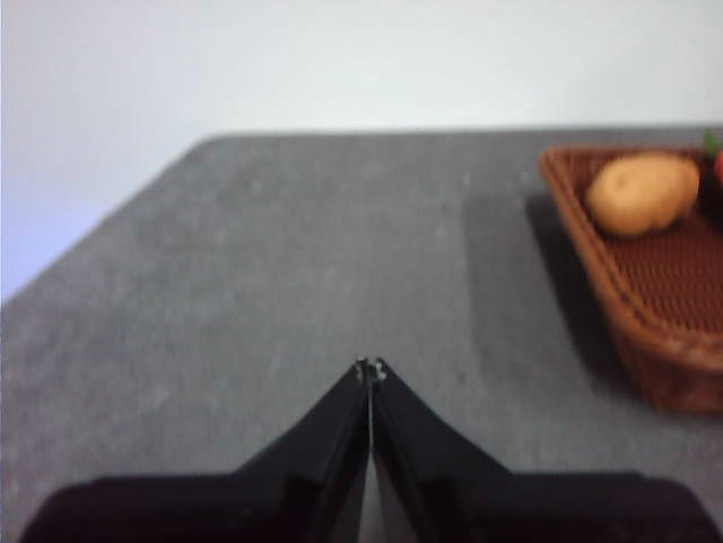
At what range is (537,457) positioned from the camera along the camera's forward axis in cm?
25.1

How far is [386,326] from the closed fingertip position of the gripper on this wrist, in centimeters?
21.0

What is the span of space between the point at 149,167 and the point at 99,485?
81.0 cm

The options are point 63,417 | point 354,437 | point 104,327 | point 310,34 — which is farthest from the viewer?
point 310,34

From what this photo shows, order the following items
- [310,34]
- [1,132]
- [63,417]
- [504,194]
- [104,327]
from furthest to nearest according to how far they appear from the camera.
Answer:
[1,132] > [310,34] > [504,194] > [104,327] > [63,417]

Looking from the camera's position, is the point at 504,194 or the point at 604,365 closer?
the point at 604,365

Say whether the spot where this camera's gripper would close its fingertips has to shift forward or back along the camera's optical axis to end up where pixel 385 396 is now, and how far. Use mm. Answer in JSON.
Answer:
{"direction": "back", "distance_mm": 25}

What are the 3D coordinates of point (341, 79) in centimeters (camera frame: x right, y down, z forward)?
(-3.8, -26.2, 70.1)

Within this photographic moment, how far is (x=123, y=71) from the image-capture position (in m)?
0.726

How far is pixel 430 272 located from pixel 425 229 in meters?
0.071

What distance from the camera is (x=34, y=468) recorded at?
26.0 centimetres

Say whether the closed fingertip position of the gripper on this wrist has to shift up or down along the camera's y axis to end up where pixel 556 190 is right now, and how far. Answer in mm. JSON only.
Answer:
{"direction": "up", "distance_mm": 84}

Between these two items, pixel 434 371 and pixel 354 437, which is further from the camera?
pixel 434 371

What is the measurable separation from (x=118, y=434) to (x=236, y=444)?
2.62 inches

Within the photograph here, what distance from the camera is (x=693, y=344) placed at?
22.0 cm

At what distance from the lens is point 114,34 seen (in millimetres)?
704

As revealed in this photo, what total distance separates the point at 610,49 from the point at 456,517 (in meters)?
0.743

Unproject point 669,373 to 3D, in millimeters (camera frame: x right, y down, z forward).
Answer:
(141, 48, 243)

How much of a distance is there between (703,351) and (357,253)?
262 mm

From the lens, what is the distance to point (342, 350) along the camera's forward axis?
1.063 ft

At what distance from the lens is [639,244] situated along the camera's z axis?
1.321 feet

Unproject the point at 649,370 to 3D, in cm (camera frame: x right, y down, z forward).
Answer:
(13.7, 4.8, 25.4)

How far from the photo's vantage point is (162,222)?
1.644ft

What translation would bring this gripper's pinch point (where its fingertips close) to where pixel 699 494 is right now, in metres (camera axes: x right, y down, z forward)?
(0.148, 0.073, 0.097)

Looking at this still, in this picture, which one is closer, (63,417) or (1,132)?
(63,417)

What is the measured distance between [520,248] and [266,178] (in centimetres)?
31.7

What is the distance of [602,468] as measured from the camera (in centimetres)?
24.4
